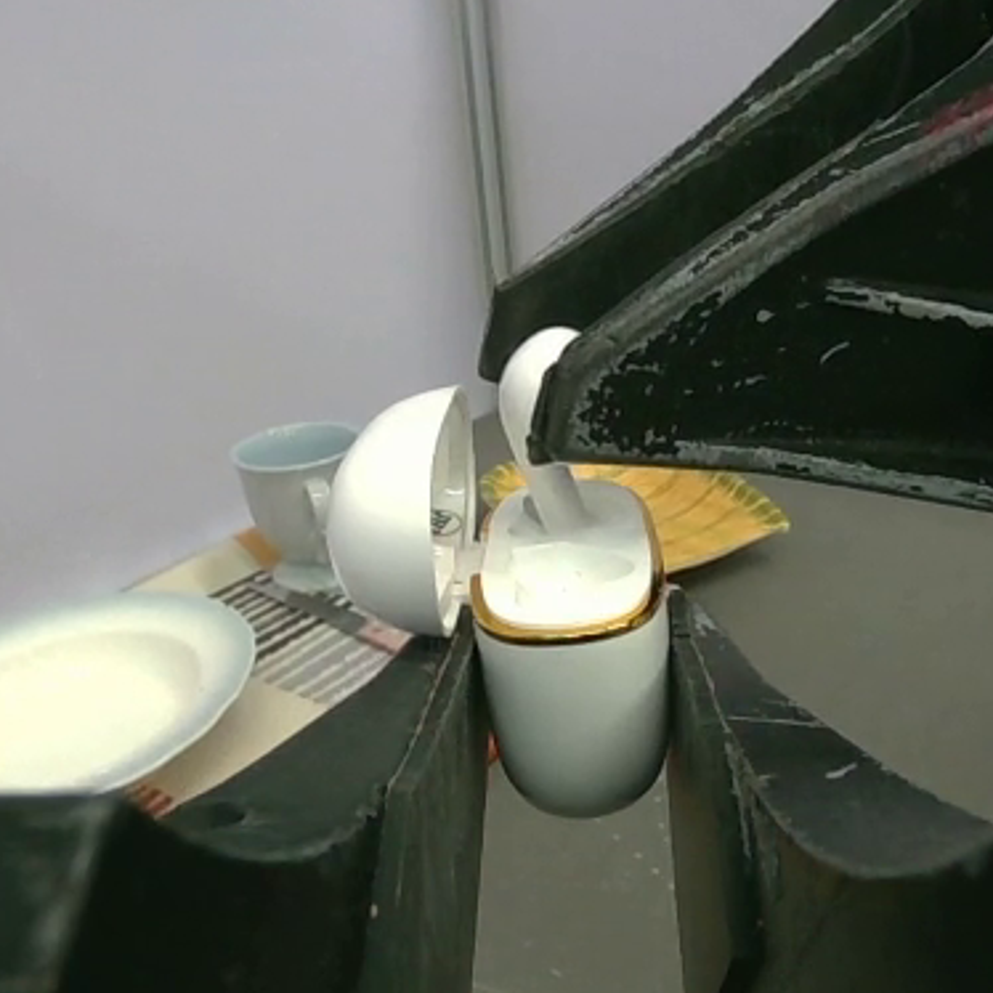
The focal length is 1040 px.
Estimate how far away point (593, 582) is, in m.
0.119
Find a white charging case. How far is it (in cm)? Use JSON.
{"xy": [561, 590], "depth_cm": 11.9}
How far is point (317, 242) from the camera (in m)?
0.848
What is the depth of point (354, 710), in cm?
10.1
